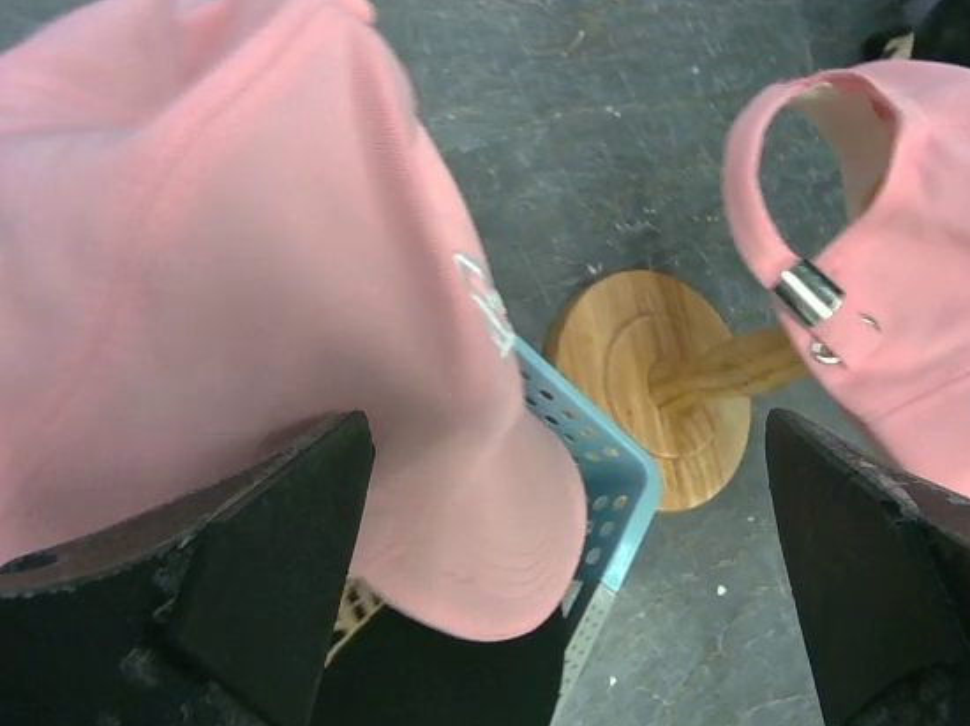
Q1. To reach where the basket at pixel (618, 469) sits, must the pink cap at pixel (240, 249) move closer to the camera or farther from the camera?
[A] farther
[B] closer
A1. A

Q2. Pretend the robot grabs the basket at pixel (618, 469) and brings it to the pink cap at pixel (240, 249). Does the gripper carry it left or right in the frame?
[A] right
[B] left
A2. B

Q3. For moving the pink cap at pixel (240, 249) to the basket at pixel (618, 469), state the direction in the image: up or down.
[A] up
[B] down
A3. B

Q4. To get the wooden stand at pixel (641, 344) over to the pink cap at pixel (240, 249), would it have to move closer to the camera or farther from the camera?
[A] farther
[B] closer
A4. B

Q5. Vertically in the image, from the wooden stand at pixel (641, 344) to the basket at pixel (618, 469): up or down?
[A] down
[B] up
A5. A

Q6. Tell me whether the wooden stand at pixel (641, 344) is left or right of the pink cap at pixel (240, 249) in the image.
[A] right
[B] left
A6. A

